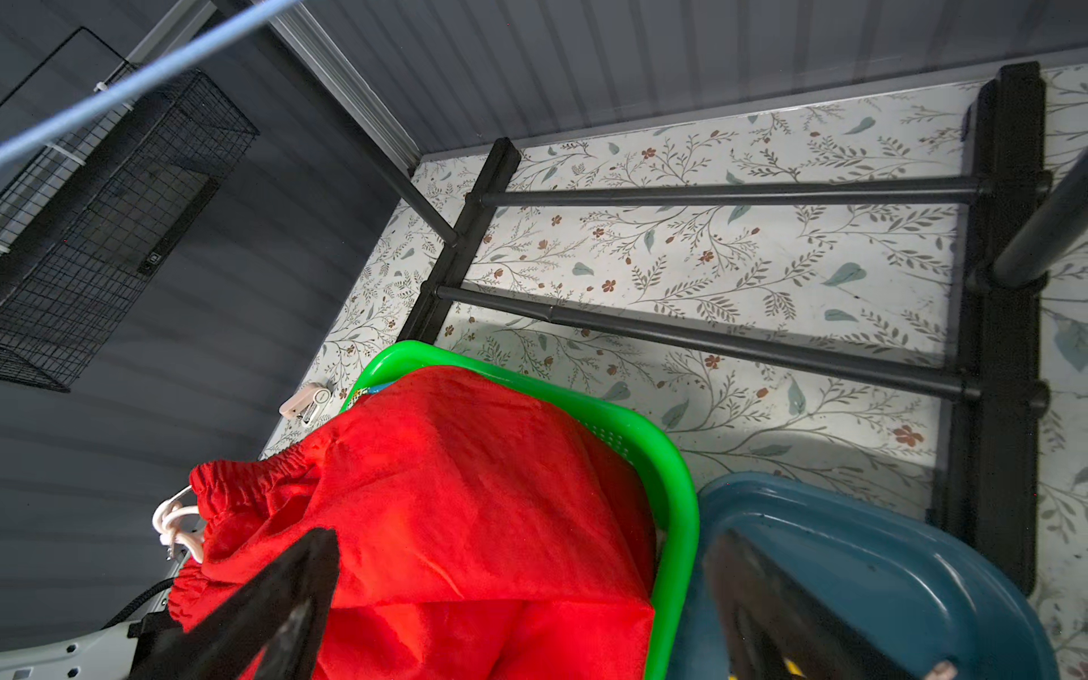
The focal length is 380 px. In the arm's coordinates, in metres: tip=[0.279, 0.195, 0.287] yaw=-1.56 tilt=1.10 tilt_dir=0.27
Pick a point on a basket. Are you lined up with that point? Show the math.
Basket: at (667, 471)
Where the gripper would land if lowered straight down: (643, 574)
Offset right in the picture ≈ 0.013 m
Offset up in the picture ≈ 0.057 m
Picture right, in the arm's axes = (cos(yaw), sin(yaw)) = (cos(-1.56), sin(-1.56)) = (0.011, -1.000)
Picture up, in the arm's axes = (-sin(yaw), cos(yaw)) = (1.000, 0.011)
Move = offset right × picture right + offset up × picture up = 0.013 × (0.011, -1.000) + 0.057 × (1.000, 0.011) = (0.057, -0.012) m
New position = tip + move = (0.279, 0.195) + (0.057, -0.012) = (0.336, 0.183) m
Length of the move = √(0.057² + (-0.012)²) = 0.058 m
Lined up (within 0.02 m)? 0.058 ≥ 0.02, so no
